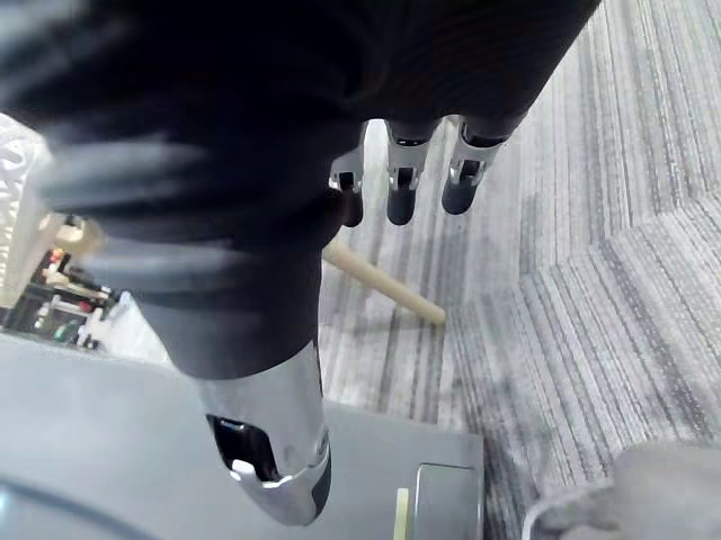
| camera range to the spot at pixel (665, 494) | 243 mm. |
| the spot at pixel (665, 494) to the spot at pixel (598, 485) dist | 47 mm. |
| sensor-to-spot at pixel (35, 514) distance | 133 mm. |
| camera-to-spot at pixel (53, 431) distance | 143 mm. |
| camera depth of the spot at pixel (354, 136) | 57 mm. |
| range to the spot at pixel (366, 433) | 258 mm. |
